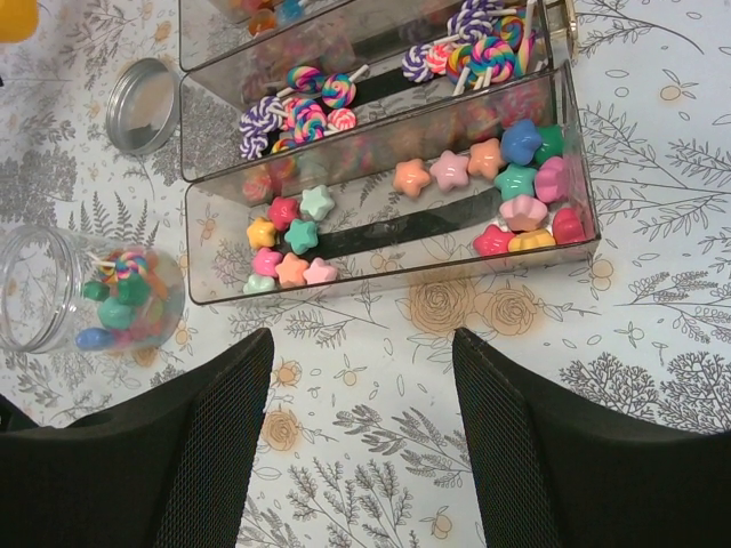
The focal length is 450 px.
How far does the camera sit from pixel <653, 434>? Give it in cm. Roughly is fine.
6

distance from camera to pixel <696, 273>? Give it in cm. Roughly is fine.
22

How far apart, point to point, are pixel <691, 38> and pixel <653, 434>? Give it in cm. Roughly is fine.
26

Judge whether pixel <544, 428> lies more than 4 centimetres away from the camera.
Yes

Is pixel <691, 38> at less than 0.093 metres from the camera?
No

